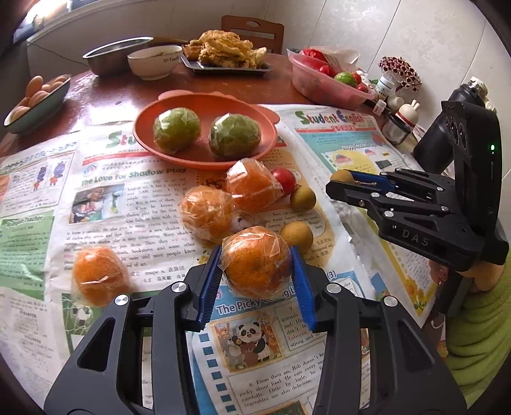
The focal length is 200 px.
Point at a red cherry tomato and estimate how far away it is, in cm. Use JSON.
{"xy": [283, 175], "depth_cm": 17.1}
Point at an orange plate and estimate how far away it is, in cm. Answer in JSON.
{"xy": [208, 105], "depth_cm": 23.1}
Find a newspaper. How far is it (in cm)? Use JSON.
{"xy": [87, 188], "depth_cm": 14.0}
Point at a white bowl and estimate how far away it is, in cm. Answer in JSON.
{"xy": [151, 64], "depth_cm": 24.9}
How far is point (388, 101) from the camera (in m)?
0.472
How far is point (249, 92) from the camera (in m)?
0.317
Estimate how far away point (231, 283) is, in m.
0.105
